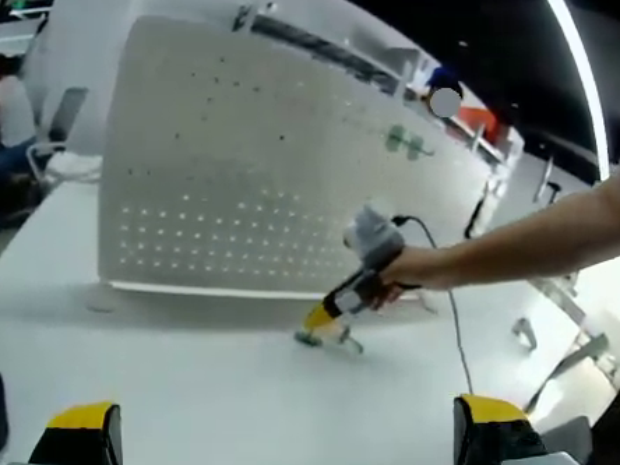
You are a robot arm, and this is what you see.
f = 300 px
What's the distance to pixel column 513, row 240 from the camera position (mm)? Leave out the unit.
291
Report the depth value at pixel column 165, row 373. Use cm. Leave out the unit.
27.5
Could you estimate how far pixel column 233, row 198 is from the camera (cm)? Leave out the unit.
38.5
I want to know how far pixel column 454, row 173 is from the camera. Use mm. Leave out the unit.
547
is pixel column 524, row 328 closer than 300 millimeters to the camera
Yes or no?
No
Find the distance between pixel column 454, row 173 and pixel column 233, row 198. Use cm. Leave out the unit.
43.4
